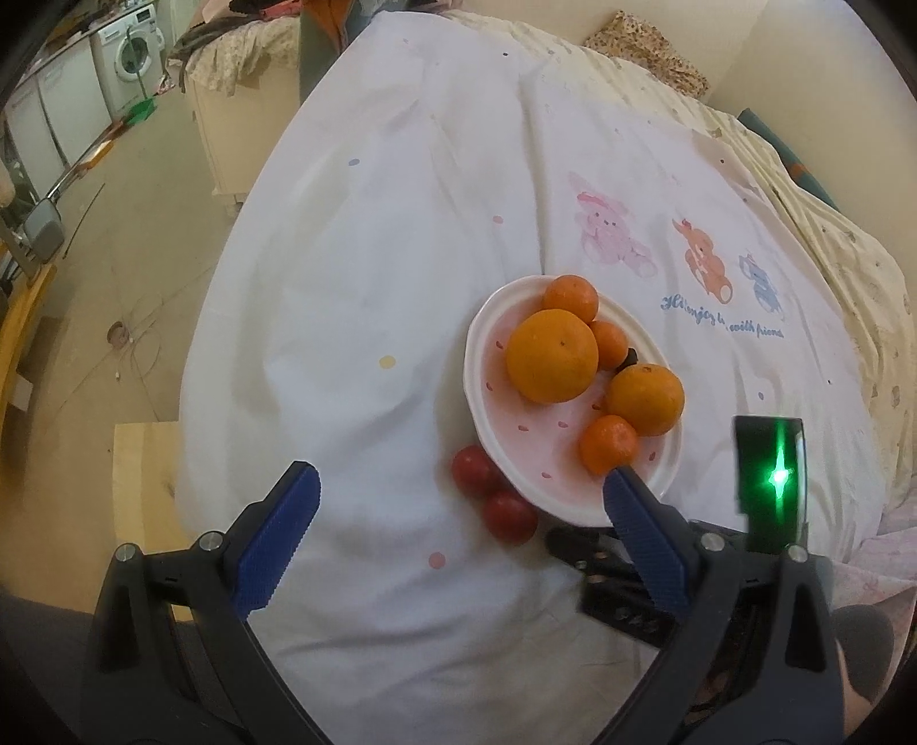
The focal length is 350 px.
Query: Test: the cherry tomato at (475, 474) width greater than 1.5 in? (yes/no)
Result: No.
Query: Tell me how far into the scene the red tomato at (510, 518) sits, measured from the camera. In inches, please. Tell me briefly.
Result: It's roughly 7.4 in from the lens.
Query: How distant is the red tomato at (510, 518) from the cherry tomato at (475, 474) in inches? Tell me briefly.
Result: I get 1.3 in.
